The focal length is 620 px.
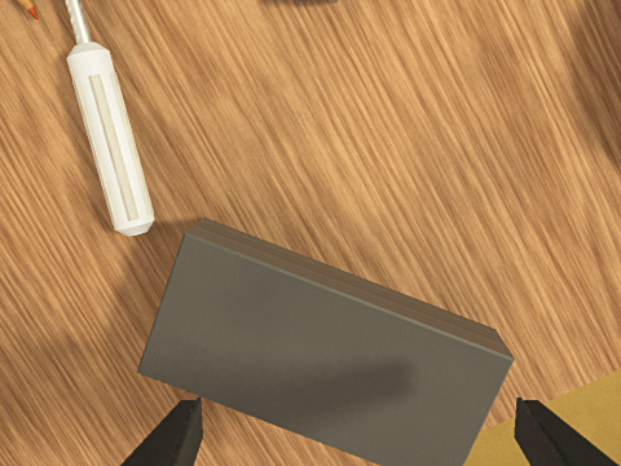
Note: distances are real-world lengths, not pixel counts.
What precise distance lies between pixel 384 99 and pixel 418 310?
67 mm

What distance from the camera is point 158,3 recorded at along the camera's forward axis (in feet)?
0.630

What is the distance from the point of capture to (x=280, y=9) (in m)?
0.190

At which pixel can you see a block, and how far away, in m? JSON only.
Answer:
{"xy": [322, 351], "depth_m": 0.182}

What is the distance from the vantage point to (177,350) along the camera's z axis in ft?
0.606

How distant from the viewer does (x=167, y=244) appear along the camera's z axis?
0.206 metres

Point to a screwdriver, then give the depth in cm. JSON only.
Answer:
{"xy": [108, 128], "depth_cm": 18.7}

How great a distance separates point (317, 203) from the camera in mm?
200

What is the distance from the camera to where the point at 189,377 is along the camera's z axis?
0.186 m

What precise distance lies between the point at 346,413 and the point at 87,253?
3.98 inches

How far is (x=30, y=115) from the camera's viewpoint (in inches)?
7.93

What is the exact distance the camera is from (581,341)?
0.666ft

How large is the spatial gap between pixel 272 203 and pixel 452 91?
0.067 meters

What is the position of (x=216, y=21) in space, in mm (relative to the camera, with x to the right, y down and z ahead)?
(-29, -66, 192)

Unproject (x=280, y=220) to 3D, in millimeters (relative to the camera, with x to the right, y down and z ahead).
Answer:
(-10, -4, 202)
